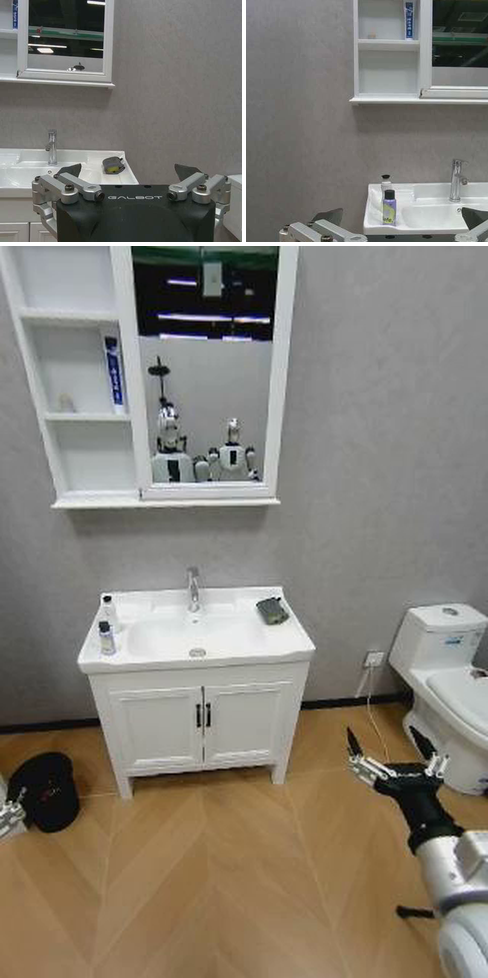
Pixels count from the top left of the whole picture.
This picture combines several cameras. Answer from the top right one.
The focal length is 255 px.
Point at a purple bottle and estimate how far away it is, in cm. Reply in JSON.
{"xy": [388, 206], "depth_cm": 80.9}
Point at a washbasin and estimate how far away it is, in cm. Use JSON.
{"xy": [434, 217], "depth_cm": 108.0}
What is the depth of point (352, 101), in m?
1.023
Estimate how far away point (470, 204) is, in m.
1.106
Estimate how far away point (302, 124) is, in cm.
114.4
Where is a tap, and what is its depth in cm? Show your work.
Pixel: (457, 180)
Edge pixels: (457, 201), (460, 160)
Size in the image = √((460 − 457)² + (201 − 160)²) = 41 px
True size ≈ 18.8 cm
Depth = focal length × true size / size in the image = 255 × 18.8 / 41 = 116.9 cm
